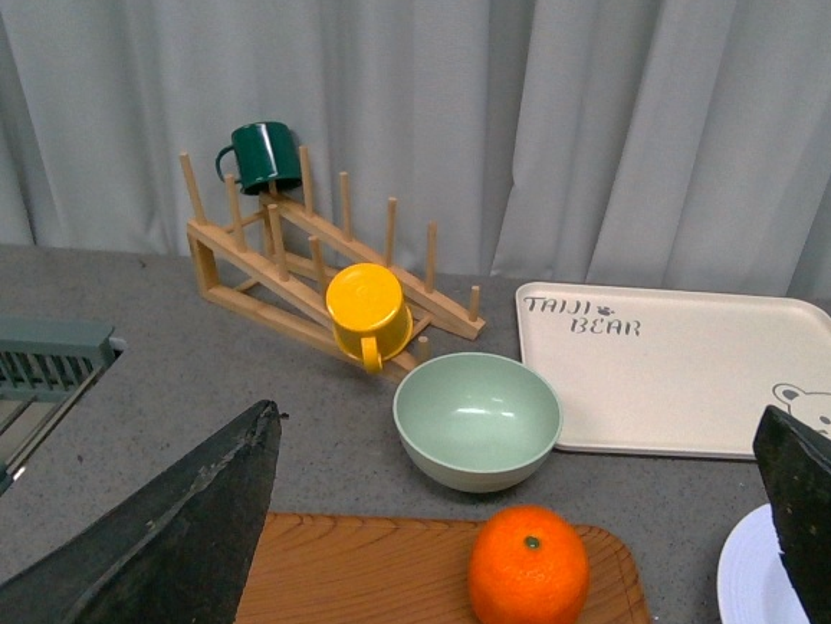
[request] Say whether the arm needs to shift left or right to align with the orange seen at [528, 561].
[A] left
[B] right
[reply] [B]
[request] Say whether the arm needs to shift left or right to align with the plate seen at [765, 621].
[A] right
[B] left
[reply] [A]
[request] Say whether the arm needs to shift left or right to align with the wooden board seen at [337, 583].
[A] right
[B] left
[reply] [B]
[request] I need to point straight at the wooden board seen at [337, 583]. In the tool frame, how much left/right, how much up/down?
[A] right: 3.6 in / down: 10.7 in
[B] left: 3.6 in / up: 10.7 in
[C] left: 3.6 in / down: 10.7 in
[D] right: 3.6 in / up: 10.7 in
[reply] [C]
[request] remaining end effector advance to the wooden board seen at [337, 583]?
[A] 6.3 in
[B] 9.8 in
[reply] [A]
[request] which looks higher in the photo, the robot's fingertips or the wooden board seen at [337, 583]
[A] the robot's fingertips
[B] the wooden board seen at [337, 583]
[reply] [A]
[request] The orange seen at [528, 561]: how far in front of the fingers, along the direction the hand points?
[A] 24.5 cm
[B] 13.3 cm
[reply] [B]
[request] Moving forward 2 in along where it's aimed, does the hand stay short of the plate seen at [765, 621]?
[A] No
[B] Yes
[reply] [B]
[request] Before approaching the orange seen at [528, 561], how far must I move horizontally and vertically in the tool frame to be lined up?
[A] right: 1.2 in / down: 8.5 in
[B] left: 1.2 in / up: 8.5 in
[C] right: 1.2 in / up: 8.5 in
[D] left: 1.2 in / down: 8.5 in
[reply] [A]
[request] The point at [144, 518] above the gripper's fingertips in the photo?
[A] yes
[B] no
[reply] [B]
